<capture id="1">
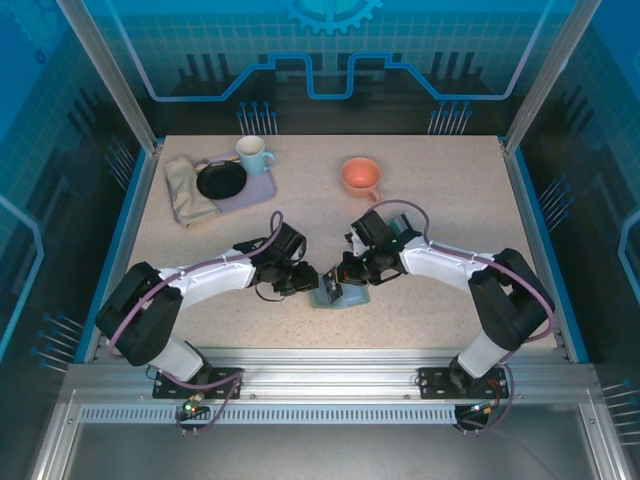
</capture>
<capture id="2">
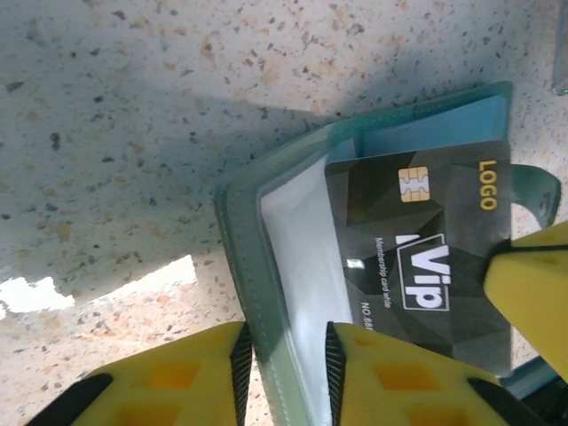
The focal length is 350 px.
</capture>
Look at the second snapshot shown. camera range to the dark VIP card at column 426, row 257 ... 11 centimetres
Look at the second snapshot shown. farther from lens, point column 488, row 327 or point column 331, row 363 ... Point column 488, row 327
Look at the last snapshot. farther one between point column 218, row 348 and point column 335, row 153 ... Point column 335, row 153
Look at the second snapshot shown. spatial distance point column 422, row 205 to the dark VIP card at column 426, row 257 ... 2 centimetres
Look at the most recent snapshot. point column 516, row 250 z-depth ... 11 centimetres
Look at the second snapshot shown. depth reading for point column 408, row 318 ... 12 centimetres
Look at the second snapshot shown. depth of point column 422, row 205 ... 11 centimetres
